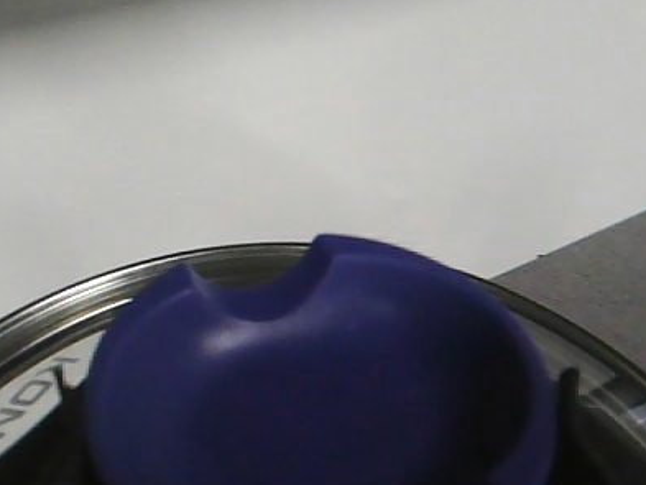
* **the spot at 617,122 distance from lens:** 59 cm
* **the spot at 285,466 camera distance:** 10 cm
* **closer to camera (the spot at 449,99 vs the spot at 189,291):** The spot at 189,291
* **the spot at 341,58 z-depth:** 43 cm
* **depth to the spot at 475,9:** 46 cm
